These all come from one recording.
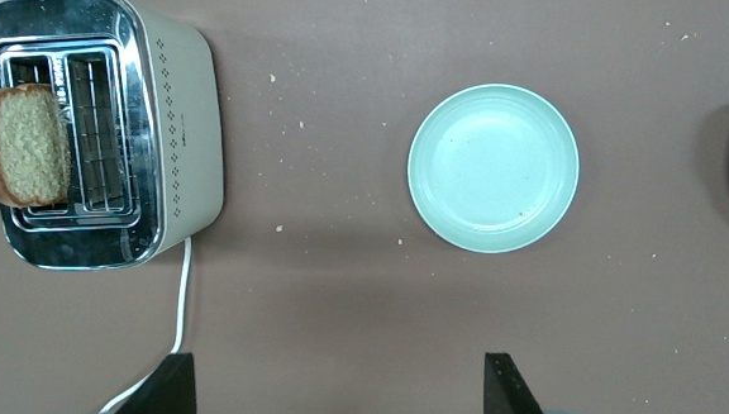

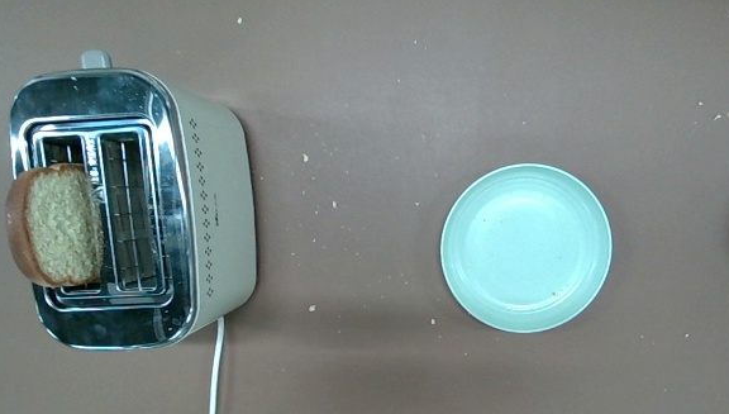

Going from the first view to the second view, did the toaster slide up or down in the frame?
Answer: Down.
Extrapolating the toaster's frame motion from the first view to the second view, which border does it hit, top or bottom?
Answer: Bottom.
